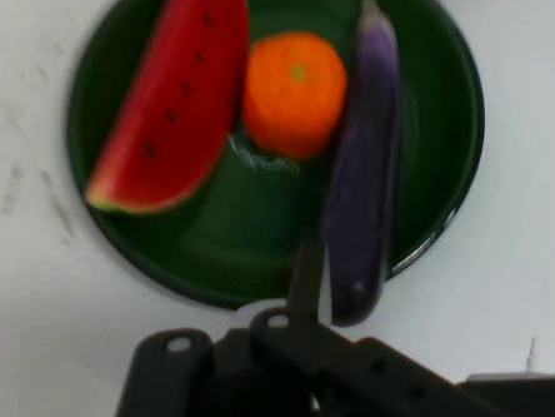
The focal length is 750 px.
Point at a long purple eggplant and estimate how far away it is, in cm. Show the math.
Pixel: (363, 193)
Opposite edges: (336, 158), (398, 165)
Size in the image = √((398 - 336)² + (165 - 158)²) = 62 px
Real size ≈ 3.1 cm
Depth = focal length × real size / size in the image = 750 × 3.1 / 62 = 37.5 cm
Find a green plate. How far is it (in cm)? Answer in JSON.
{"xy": [221, 249], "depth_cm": 40.7}
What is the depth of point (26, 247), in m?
0.405
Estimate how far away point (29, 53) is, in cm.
44.1
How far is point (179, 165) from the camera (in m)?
0.381
